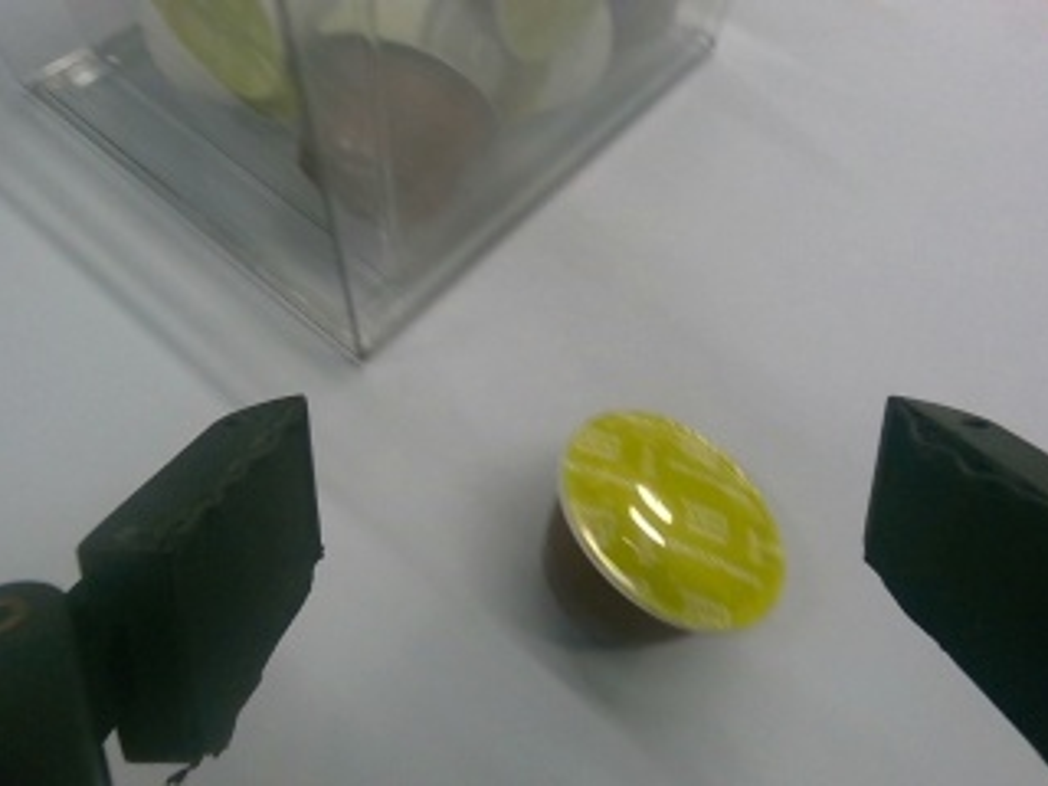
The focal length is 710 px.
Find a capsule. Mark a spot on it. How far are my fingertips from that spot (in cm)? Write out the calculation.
Where the fingertips would meet: pixel (585, 434), depth ≈ 11.2 cm
Capsule: pixel (673, 522), depth ≈ 14.5 cm
Forward = object depth − fingertip depth = 14.5 − 11.2 = 3.3 cm
Right of the fingertips ≈ 2.0 cm
Down from the fingertips ≈ 2.0 cm
Distance = √(forward² + right² + down²) = √(3.3² + 2.0² + 2.0²) = 4.3 cm
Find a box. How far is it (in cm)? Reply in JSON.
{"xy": [361, 149], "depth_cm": 15.4}
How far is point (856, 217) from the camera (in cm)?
23.8
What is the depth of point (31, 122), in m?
0.225
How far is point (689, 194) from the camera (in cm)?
23.6
